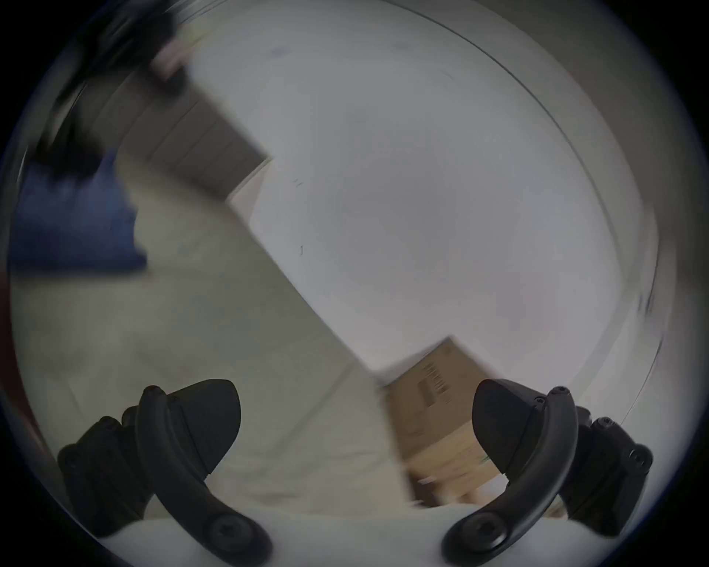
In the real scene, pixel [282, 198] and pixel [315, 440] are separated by 1147 millimeters, point to point.
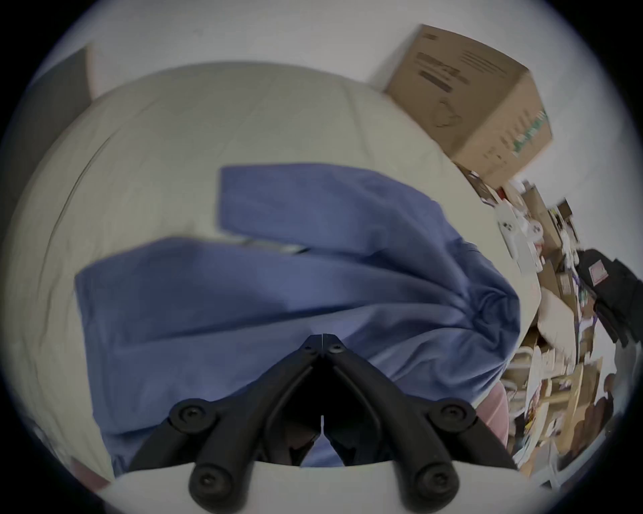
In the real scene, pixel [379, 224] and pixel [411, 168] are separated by 213 millimeters, point to point.
